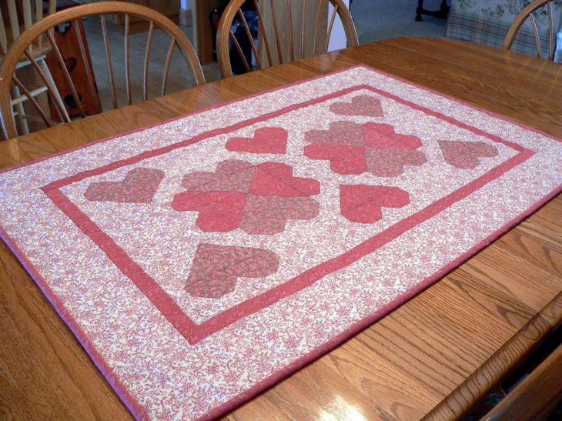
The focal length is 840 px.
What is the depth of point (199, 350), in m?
1.648
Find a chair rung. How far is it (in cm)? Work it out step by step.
Pixel: (32, 94)
Endpoints: (11, 103), (47, 88)
Size in pixels = √((47 − 11)² + (103 − 88)²) = 39 px
Physical size ≈ 13.6 cm
Distance = focal length × physical size ÷ size in pixels = 840 × 13.6 ÷ 39 = 292.9 cm
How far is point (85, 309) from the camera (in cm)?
169.5
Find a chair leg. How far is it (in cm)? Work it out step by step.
Pixel: (54, 85)
Endpoints: (41, 59), (68, 119)
Size in pixels = √((68 − 41)² + (119 − 59)²) = 66 px
Physical size ≈ 23.7 cm
Distance = focal length × physical size ÷ size in pixels = 840 × 23.7 ÷ 66 = 301.6 cm
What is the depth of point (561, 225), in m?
1.897
